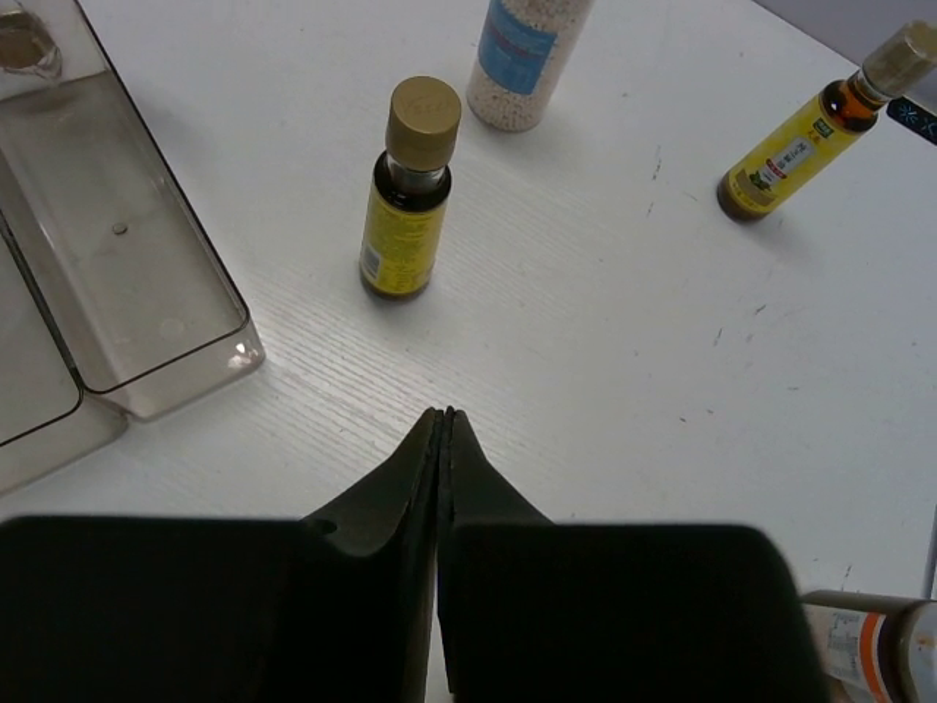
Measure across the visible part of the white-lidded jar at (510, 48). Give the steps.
Physical span: about 5.5 cm
Edges: (481, 36), (561, 71)
Span in pixels = sqrt((561 - 481)^2 + (71 - 36)^2) = 87 px
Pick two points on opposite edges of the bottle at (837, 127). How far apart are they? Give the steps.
Physical span: about 3.7 cm
Edges: (812, 98), (851, 144)
Span in pixels = sqrt((851 - 812)^2 + (144 - 98)^2) = 60 px
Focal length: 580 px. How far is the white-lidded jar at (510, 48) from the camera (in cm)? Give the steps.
Distance = focal length * physical span / span in pixels = 580 * 5.5 / 87 = 36.7 cm
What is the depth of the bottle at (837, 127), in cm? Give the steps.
Distance = focal length * physical span / span in pixels = 580 * 3.7 / 60 = 35.8 cm
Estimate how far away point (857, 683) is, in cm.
29.6
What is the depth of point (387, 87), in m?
0.40
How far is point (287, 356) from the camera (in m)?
0.33
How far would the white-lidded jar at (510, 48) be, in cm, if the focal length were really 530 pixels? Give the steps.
Distance = focal length * physical span / span in pixels = 530 * 5.5 / 87 = 33.5 cm
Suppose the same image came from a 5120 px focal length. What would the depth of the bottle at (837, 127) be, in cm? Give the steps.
Distance = focal length * physical span / span in pixels = 5120 * 3.7 / 60 = 315.7 cm
